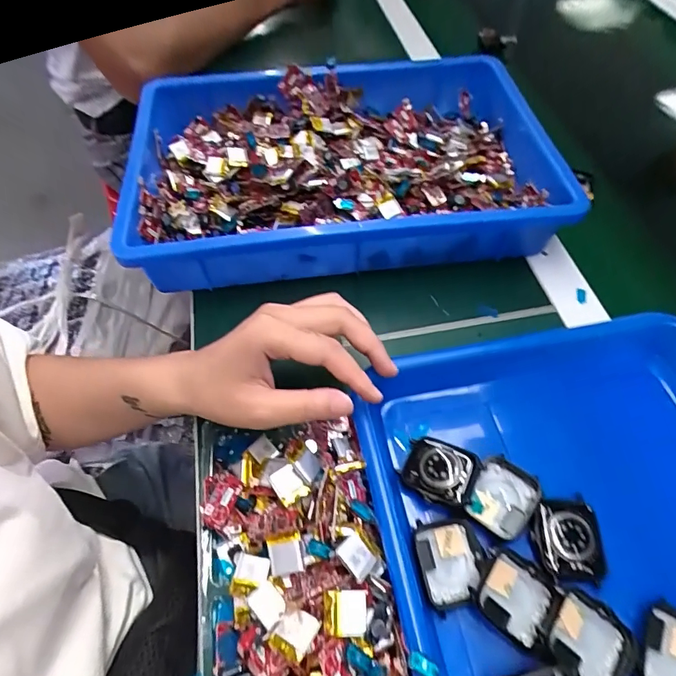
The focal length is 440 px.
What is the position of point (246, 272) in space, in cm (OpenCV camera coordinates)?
(-7.5, -5.4, 36.5)

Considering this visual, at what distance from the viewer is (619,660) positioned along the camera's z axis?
220 millimetres

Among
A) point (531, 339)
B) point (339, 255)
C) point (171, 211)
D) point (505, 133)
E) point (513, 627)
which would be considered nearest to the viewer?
point (513, 627)

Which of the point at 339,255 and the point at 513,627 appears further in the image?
the point at 339,255

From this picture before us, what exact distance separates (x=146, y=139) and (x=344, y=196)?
21.1 centimetres

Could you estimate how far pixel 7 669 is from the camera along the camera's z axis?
0.689 feet

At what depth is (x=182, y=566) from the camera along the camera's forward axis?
1.288ft

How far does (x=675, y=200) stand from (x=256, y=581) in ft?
5.432

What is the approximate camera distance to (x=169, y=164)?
17.73 inches

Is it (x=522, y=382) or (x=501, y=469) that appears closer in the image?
(x=501, y=469)

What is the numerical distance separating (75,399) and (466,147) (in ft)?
1.358

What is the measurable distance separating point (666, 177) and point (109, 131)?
1492 mm

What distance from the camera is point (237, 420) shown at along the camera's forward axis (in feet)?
0.866

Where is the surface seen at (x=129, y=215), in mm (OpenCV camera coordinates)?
(-163, -96, 346)

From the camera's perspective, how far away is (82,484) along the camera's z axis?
437 mm

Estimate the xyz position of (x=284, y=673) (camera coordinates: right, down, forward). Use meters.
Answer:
(-0.026, 0.162, 0.213)

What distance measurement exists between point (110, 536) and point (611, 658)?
1.258 ft

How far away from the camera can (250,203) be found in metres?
0.405

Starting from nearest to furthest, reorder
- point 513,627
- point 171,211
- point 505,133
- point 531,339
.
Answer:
point 513,627, point 531,339, point 171,211, point 505,133

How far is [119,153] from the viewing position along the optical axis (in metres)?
0.811

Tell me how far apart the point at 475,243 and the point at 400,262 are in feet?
0.203

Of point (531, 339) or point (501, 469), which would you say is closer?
point (501, 469)

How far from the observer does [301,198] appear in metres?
0.400
